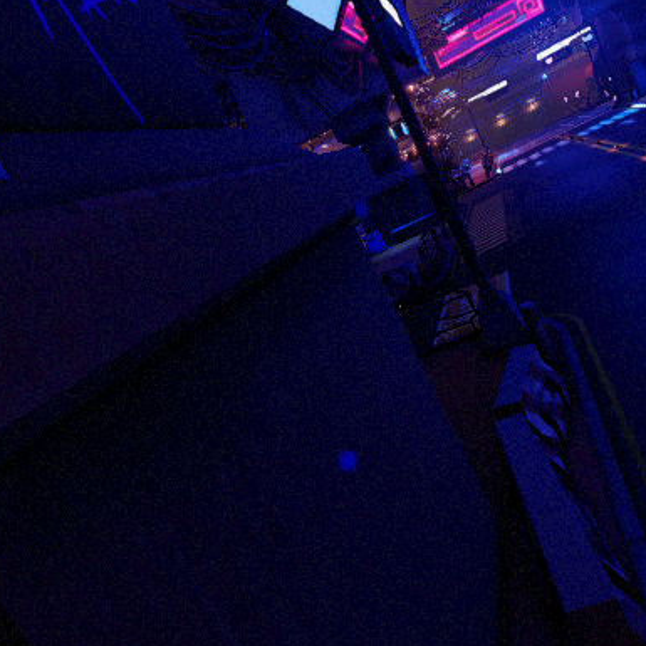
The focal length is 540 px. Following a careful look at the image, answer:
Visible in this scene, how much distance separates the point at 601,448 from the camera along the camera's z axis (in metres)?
5.62

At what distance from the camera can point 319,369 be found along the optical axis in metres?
3.10

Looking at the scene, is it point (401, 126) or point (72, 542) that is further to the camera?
point (401, 126)

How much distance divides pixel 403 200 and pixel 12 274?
29.1 meters

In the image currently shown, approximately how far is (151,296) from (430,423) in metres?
3.34

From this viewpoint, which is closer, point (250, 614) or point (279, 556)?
point (250, 614)

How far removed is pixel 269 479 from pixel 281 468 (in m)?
0.11

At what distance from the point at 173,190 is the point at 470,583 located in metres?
3.56

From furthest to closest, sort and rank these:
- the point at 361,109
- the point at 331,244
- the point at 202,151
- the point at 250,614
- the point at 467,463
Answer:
the point at 361,109 → the point at 467,463 → the point at 331,244 → the point at 202,151 → the point at 250,614

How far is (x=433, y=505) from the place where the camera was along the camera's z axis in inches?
153

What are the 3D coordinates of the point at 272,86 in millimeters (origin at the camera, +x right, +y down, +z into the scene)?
(-2711, -13171, 29964)

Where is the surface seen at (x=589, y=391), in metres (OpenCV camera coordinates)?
(3.46, 0.89, 6.73)

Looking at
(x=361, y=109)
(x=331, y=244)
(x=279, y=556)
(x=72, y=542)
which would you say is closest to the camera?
(x=72, y=542)

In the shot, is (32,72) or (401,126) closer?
(32,72)

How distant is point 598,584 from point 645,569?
4.34 feet

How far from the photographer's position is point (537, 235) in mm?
16492

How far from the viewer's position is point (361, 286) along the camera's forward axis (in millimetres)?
4267

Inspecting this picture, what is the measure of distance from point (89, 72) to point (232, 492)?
2383 millimetres

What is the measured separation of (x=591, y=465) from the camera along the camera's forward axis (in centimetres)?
547

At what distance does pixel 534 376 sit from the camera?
6.30 metres

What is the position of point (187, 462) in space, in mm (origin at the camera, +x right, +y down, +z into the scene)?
(-476, 494, 1946)

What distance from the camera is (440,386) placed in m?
9.15

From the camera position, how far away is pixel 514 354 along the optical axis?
6694 millimetres
